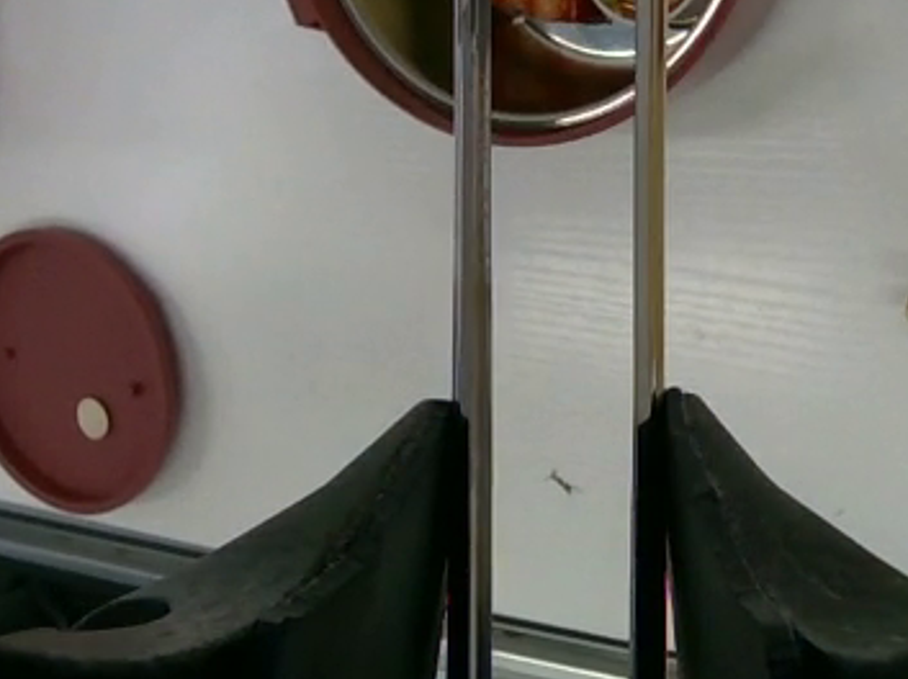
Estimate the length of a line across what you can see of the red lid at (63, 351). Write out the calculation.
Physical size ≈ 14.5 cm
Edge pixels: (34, 232), (104, 511)
Apparent size = sqrt((104 - 34)^2 + (511 - 232)^2) = 288 px
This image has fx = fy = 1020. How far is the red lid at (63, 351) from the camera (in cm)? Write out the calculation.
Depth = focal length * physical size / apparent size = 1020 * 14.5 / 288 = 51.4 cm
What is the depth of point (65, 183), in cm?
48.4
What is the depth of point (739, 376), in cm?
39.1
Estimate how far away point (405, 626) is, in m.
0.102
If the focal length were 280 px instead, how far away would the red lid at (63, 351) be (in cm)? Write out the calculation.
Depth = focal length * physical size / apparent size = 280 * 14.5 / 288 = 14.1 cm
